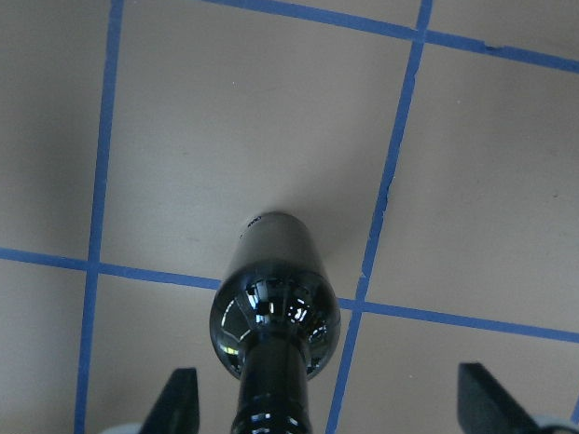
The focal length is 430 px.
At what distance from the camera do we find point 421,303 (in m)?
0.400

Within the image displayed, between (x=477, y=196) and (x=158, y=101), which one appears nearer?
(x=158, y=101)

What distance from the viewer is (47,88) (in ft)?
1.153

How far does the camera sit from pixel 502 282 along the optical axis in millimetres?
397

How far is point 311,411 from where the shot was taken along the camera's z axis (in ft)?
1.388

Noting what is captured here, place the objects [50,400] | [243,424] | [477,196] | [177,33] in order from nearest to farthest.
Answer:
[243,424] → [177,33] → [477,196] → [50,400]

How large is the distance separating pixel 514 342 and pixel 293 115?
300 mm

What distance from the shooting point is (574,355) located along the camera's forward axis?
415 millimetres

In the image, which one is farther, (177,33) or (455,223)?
(455,223)

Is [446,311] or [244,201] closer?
[244,201]

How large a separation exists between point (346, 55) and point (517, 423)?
30.4 centimetres

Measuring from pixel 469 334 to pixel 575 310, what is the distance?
0.104m

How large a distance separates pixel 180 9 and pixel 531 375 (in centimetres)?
46.3

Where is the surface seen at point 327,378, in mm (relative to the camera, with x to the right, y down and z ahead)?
(37, 156, 415)

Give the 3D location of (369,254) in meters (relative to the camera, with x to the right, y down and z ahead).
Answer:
(0.072, 0.034, 0.388)

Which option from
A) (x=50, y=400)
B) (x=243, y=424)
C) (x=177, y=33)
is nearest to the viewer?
(x=243, y=424)

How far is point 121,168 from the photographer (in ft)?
1.203

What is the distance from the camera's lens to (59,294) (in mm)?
390

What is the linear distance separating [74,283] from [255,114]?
0.728 ft

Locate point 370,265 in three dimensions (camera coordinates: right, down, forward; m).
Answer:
(0.074, 0.044, 0.390)

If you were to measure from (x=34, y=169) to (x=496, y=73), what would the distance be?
396mm

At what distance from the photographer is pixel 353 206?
0.378 m

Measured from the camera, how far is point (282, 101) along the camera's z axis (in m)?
0.357
